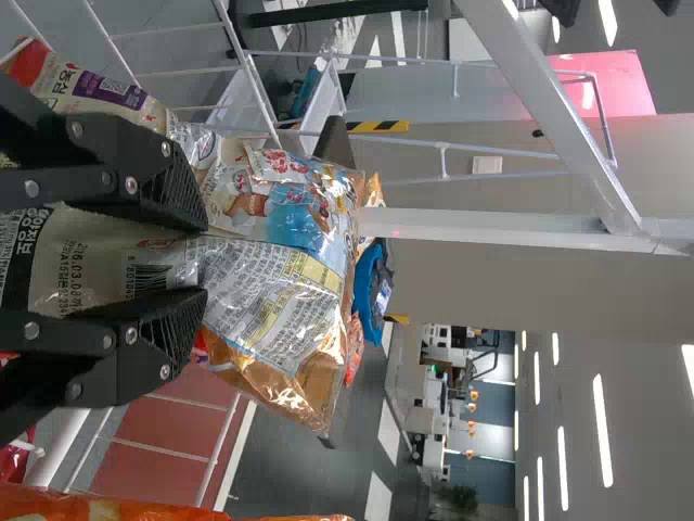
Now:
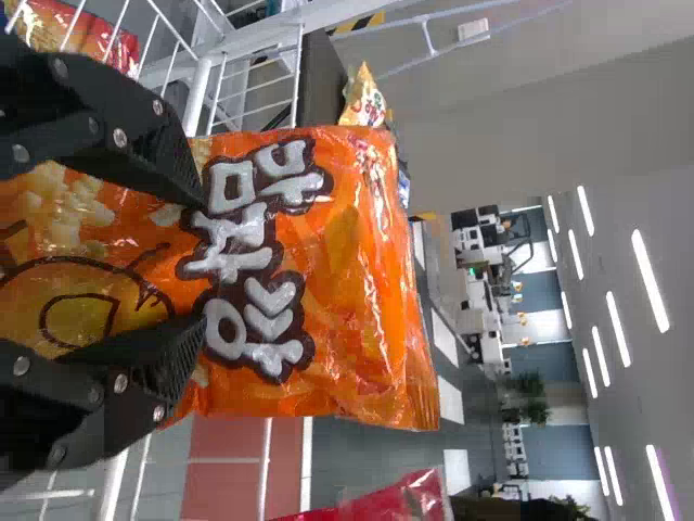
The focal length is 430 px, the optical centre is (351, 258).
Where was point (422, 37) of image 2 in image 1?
[438, 161]
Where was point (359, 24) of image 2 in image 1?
[383, 125]
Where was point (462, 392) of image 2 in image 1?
[393, 493]
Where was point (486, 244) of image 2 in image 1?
[453, 345]
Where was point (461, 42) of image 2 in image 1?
[473, 176]
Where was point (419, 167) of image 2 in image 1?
[404, 275]
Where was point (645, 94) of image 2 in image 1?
[632, 272]
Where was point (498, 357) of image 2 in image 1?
[438, 462]
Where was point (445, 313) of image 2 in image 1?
[396, 405]
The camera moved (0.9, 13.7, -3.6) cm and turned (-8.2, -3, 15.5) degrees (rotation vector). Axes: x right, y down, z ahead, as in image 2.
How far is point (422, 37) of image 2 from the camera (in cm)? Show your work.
Match in image 1: (438, 161)
Lens distortion: small
Without the rotation = (438, 161) rotated by (8.2, 3, -15.5) degrees = (427, 68)
Disparity in y = 68 − 37 = 31 px
Pixels from centre = 68 − 258 = -190 px
Depth = (focal length × move down − pixels from centre × move ahead) ÷ disparity = (430 × 13.7 − (-190) × (-3.6)) ÷ 31 = (5891 − 684) ÷ 31 = 5207 ÷ 31 = 168.0 cm
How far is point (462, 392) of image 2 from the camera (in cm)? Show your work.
Match in image 1: (393, 493)
Lens distortion: small
Without the rotation = (393, 493) rotated by (8.2, 3, -15.5) degrees = (463, 400)
Disparity in y = 400 − 392 = 8 px, too small to triangulate
Depth by eye ≈ 696.3 cm
